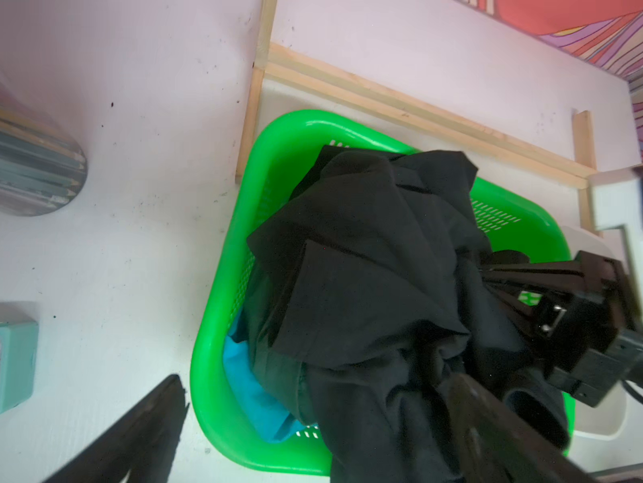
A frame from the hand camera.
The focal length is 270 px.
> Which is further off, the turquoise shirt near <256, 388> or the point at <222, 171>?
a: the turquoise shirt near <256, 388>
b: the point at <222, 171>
b
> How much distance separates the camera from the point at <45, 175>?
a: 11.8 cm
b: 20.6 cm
b
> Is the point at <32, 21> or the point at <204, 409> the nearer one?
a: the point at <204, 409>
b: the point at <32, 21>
a
